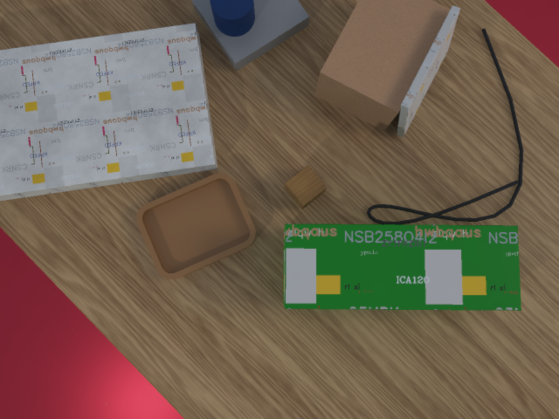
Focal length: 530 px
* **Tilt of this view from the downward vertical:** 6°
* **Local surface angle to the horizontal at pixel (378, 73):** 0°
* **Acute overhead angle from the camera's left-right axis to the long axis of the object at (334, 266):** 0°
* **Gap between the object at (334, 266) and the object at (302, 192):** 2.2 cm
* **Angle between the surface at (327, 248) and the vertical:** 90°
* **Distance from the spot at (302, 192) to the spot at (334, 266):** 9.6 cm
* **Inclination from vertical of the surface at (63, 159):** 90°
